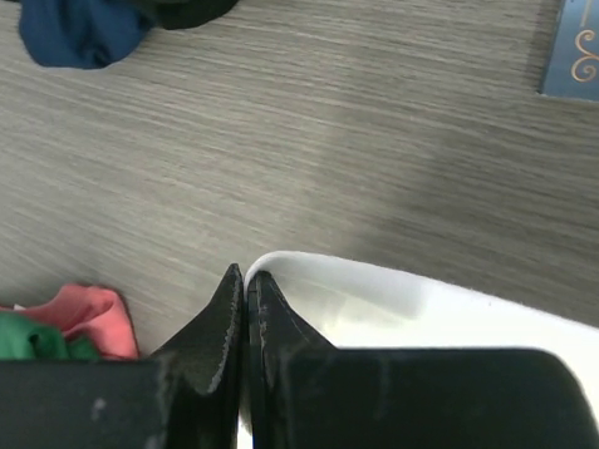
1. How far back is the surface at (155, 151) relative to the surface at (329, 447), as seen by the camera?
25.1cm, approximately.
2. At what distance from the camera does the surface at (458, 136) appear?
21.6cm.
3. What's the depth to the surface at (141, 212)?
It's roughly 29.8cm from the lens.
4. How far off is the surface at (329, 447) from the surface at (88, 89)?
approx 30.7cm
